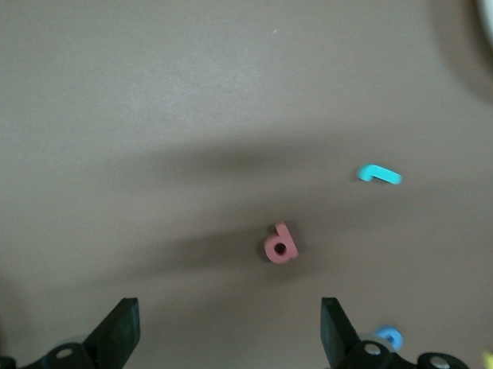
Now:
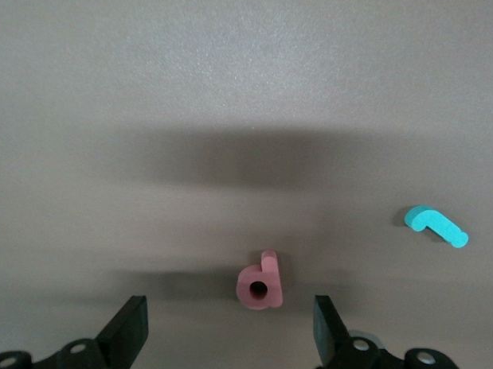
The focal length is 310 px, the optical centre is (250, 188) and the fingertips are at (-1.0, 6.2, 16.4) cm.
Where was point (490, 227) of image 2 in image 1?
[411, 165]
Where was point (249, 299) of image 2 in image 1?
[275, 256]
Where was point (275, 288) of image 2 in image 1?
[290, 245]
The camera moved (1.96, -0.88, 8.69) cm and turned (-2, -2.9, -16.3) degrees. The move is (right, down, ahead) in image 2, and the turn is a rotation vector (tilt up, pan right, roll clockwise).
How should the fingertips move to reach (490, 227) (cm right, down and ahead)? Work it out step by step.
In image 1: (411, 165)
Lens distortion: small
With the camera's turn undone = (411, 165) rotated by (2, 2.9, 16.3) degrees = (433, 203)
Parallax in x = 433 − 490 = -57 px
Pixels from centre = 433 − 250 = 183 px
Depth = (focal length × move right − pixels from centre × move ahead) ÷ parallax = (310 × 1.96 − 183 × 8.69) ÷ (-57) = (607.6 − 1590.27) ÷ (-57) = -982.67 ÷ (-57) = 17.2 cm
Right of the camera ≈ 13.5 cm
Down from the camera ≈ 2.2 cm
Offset = (right, down, depth) − fingertips = (13.5, 2.2, 17.2) − (-1.0, 6.2, 16.4) = (14.5, -4.0, 0.8) cm
Is that point where the fingertips would close? no
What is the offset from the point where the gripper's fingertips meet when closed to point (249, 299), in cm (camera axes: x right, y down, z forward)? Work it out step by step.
In image 1: (275, 256)
Lens distortion: small
With the camera's turn undone = (275, 256) rotated by (2, 2.9, 16.3) degrees = (272, 252)
Parallax in y = 252 − 299 = -47 px
Pixels from centre = 252 − 188 = 64 px
Depth = (focal length × move down − pixels from centre × move ahead) ÷ parallax = (310 × (-0.88) − 64 × 8.69) ÷ (-47) = (-272.8 − 556.16) ÷ (-47) = -828.96 ÷ (-47) = 17.6 cm
Right of the camera = (x − centre x) × depth ÷ focal length = (249 − 250) × 17.6 ÷ 310 = -0.1 cm
Down from the camera = (y − centre y) × depth ÷ focal length = (299 − 188) × 17.6 ÷ 310 = 6.3 cm
Offset = (right, down, depth) − fingertips = (-0.1, 6.3, 17.6) − (-1.0, 6.2, 16.4) = (0.9, 0.1, 1.2) cm
Is that point where the fingertips would close? maybe
